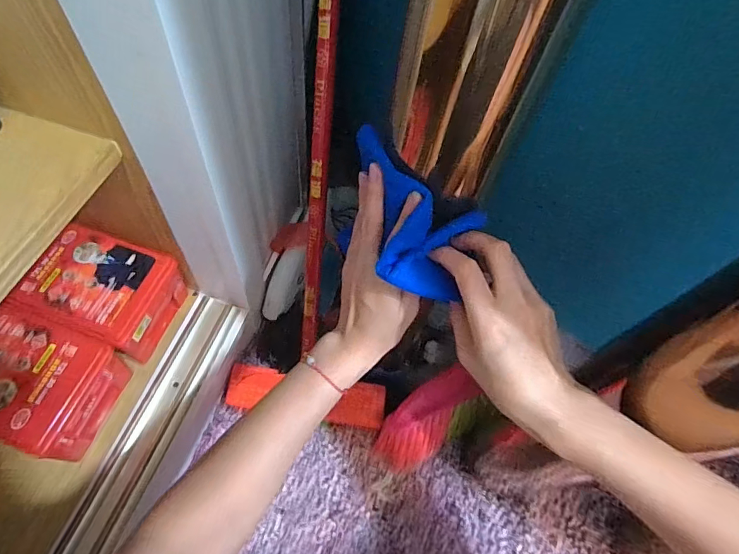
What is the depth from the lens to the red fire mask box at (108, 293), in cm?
62.8
